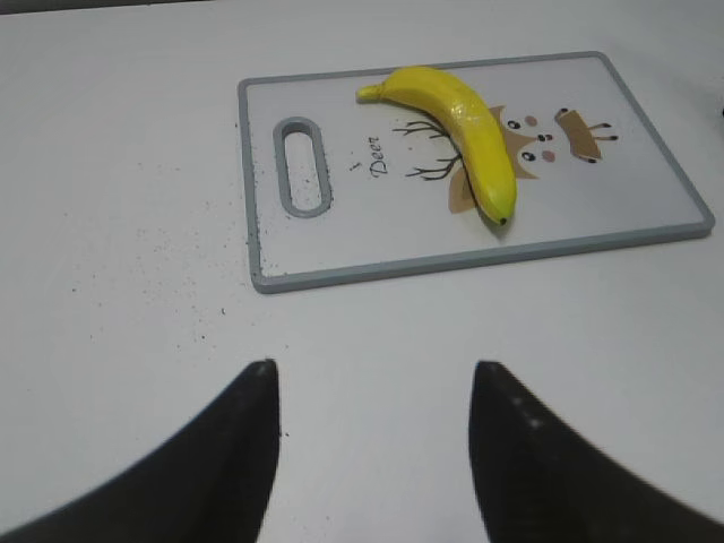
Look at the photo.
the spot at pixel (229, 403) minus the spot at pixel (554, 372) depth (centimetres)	-27.3
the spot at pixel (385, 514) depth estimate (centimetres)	32.3
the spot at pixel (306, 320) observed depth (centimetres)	39.1
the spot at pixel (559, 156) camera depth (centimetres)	47.1
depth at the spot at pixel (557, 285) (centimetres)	40.7
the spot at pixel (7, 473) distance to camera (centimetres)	33.6
